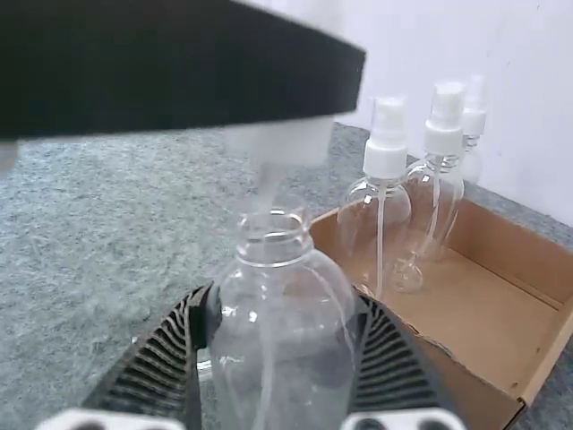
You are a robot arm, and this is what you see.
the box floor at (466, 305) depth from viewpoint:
11.9 in
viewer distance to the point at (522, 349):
10.8 in
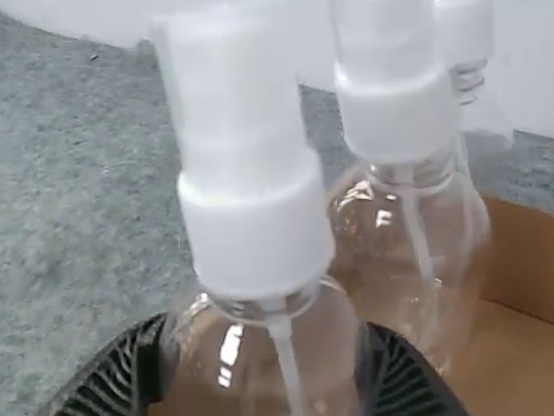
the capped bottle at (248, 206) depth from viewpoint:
3.2 in
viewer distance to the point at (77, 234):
10.8 in
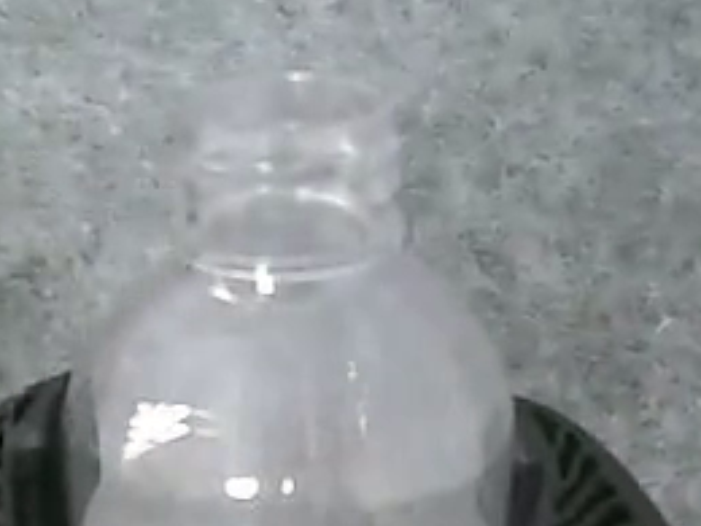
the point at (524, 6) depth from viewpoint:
9.2 in
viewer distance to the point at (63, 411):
5.0 in
